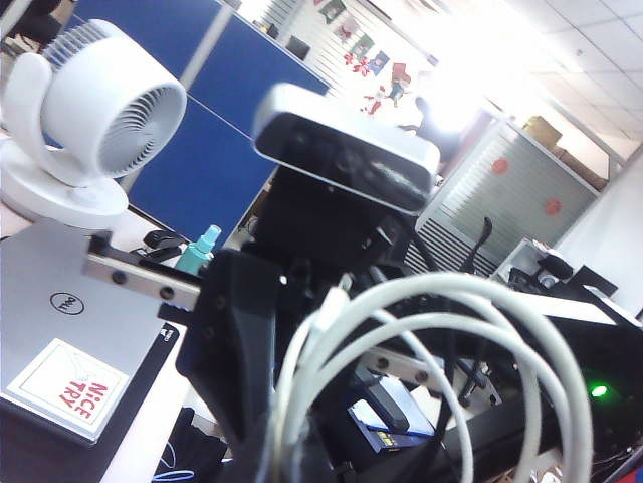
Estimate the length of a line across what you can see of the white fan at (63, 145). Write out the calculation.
Physical span ≈ 30.9 cm
Edges: (21, 213), (131, 39)
Apparent span = √((131 − 21)² + (213 − 39)²) = 206 px
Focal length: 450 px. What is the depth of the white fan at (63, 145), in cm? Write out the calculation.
Distance from the camera = focal length × physical span ÷ apparent span = 450 × 30.9 ÷ 206 = 67.5 cm
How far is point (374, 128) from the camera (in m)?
0.17
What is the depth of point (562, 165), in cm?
509.7
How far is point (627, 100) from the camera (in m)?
4.46
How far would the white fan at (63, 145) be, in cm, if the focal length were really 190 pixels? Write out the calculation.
Distance from the camera = focal length × physical span ÷ apparent span = 190 × 30.9 ÷ 206 = 28.5 cm
